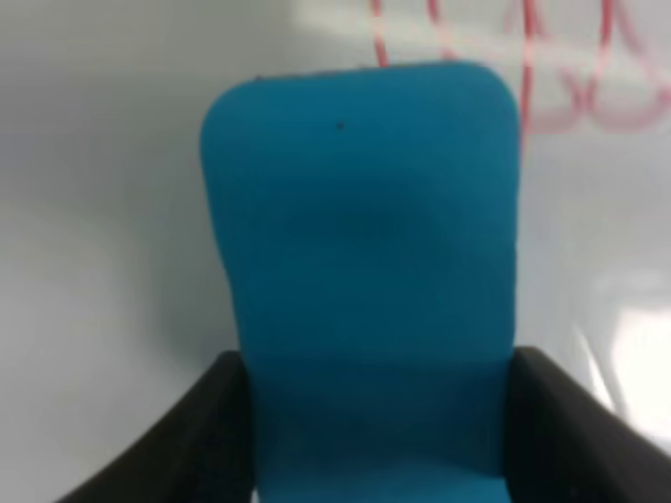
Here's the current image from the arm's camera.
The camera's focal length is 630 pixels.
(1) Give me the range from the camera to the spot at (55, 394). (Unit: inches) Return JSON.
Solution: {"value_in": 7.4}
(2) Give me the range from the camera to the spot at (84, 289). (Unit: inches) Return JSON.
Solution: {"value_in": 7.2}
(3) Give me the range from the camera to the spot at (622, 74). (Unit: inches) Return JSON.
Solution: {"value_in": 6.9}
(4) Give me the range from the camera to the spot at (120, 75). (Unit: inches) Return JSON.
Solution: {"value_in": 6.6}
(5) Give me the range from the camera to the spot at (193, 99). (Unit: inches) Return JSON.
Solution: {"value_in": 6.6}
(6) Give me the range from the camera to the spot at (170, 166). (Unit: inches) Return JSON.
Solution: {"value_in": 6.8}
